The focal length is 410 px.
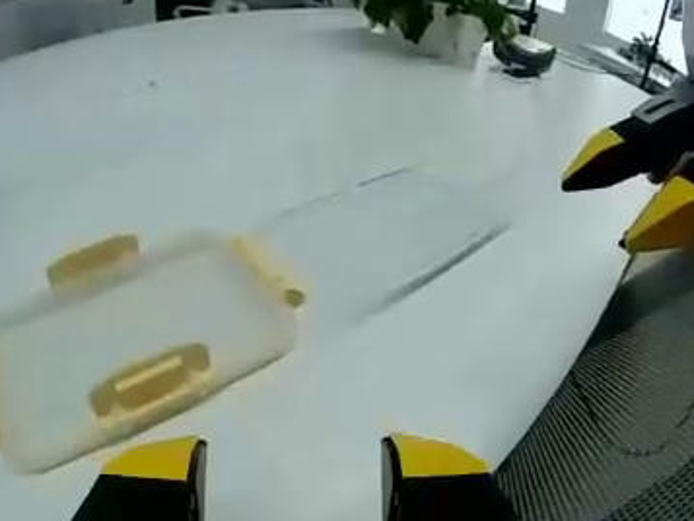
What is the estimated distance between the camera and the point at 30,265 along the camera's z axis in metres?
0.227

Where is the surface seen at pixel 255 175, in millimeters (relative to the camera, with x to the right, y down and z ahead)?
(-78, -72, 341)

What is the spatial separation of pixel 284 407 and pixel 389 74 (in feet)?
1.955

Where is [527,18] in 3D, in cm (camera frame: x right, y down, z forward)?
(108.1, -137.4, 192.2)

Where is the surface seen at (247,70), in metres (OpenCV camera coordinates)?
(-0.149, -0.292, 0.575)

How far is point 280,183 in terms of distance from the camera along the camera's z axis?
0.338 m

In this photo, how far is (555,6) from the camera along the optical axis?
14.249 feet

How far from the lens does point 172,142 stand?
0.373 meters

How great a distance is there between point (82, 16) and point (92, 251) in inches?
41.28

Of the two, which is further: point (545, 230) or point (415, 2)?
point (415, 2)

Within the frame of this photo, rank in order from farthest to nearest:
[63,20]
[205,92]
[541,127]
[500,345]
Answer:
[63,20], [541,127], [205,92], [500,345]

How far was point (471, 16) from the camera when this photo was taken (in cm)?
70.5

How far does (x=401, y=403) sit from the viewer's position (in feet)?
0.660

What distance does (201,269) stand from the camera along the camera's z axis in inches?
9.86

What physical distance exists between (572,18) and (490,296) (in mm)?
5950

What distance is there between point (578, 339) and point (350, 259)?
0.171m

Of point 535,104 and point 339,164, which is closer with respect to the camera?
point 339,164

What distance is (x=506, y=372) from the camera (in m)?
0.224

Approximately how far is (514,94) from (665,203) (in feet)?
2.047

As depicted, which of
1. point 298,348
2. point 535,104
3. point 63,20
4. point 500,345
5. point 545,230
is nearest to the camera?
point 298,348

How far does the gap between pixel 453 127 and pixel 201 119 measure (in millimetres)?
306

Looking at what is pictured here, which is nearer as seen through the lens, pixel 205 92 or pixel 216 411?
pixel 216 411

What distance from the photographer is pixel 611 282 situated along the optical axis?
30.5 centimetres
